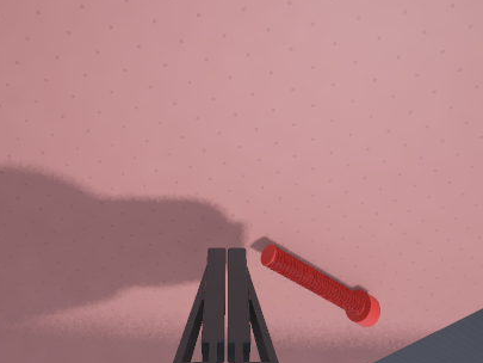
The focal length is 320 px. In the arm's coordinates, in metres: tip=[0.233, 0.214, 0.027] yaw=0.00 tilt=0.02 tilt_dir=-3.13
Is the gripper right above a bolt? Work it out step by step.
Bolt: at (323, 285)
Spot straight below the gripper: (227, 226)
Gap right in the image ≈ 0.044 m
Gap up in the image ≈ -0.026 m
Image right, in the arm's axes = (cos(yaw), sin(yaw)) = (cos(0.00), sin(0.00)) = (1.000, 0.000)
Image up, in the arm's axes = (-sin(yaw), cos(yaw)) = (0.000, 1.000)
Move = gap right × image right + gap up × image up = 0.044 × (1.000, 0.000) + (-0.026) × (0.000, 1.000) = (0.044, -0.026) m
Goal = tip + move = (0.233, 0.214) + (0.044, -0.026) = (0.277, 0.188) m
Length of the move = √(0.044² + (-0.026)²) = 0.051 m
Lined up (within 0.02 m)? 0.051 ≥ 0.02, so no
